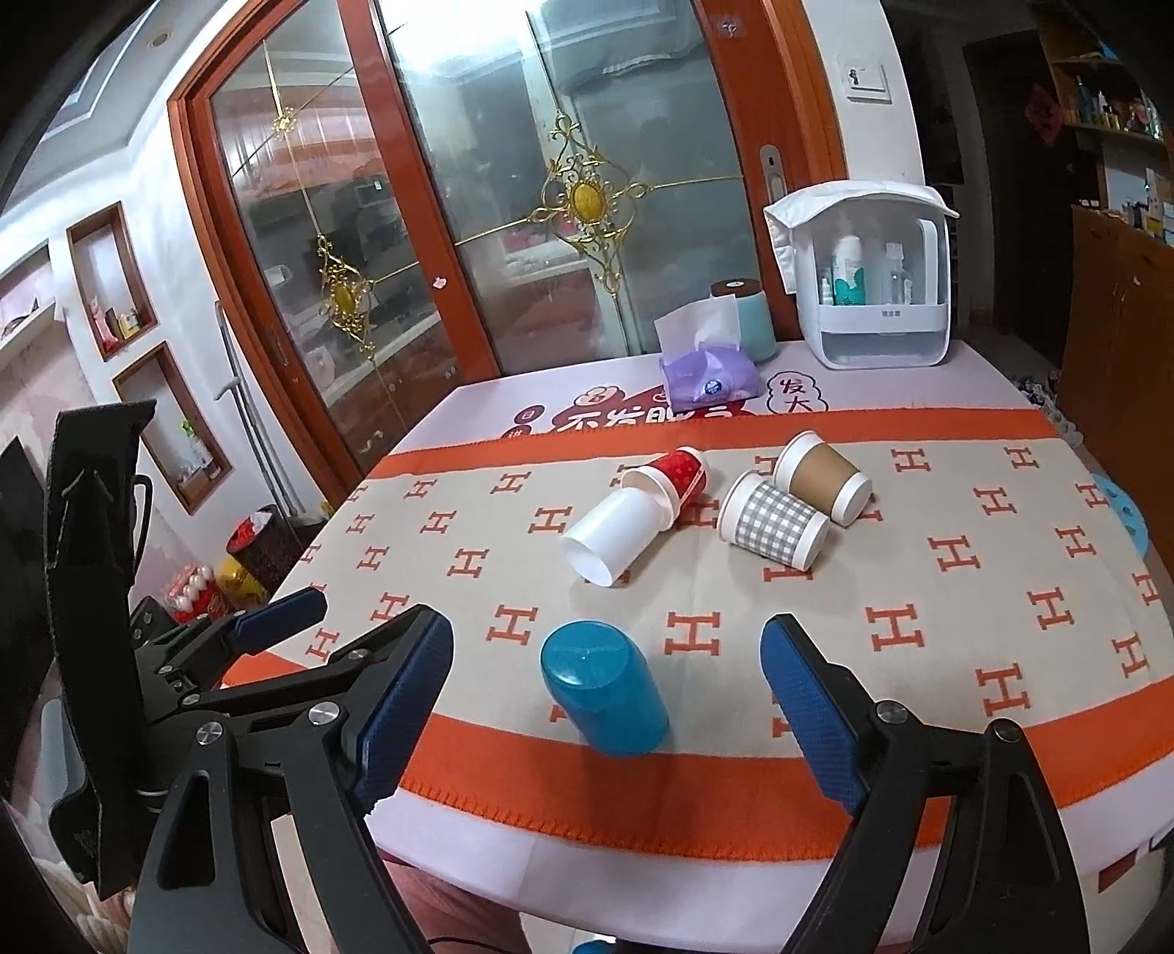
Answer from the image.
1. If y coordinates were measured upward from the bottom edge of the photo, which of the white cup seen at 617,528 or the purple tissue pack would have the smaller y?
The white cup
2. In a y-up frame laid over the photo, is the y component of the offset vector from the blue cup seen at 596,674 toward the purple tissue pack positive or negative?
Positive
3. When painting this scene from back to front, would the purple tissue pack be painted before the white cup seen at 617,528?
Yes
